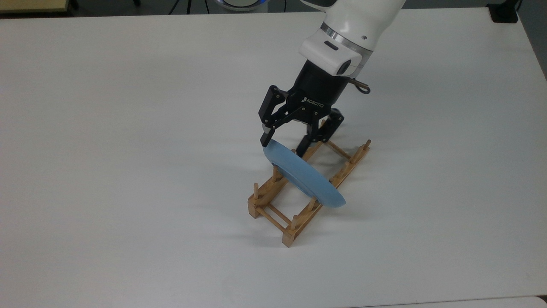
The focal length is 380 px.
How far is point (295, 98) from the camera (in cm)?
60.4
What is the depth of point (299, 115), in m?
0.617
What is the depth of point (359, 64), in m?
0.562
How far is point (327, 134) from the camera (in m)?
0.664
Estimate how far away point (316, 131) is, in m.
0.649
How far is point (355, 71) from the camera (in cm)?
56.8
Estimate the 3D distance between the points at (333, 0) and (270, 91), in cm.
16.2
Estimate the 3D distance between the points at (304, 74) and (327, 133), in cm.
12.3
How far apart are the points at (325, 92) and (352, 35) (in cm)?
9.2
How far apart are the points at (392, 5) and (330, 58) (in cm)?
11.5
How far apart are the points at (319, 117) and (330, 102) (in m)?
0.041
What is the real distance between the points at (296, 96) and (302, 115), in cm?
3.8
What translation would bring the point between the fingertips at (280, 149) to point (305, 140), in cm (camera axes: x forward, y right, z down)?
0.1, 4.4, -1.5
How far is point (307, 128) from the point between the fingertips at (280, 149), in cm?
5.9
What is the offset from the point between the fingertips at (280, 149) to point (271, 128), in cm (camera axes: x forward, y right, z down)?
-4.8, -1.6, -3.5
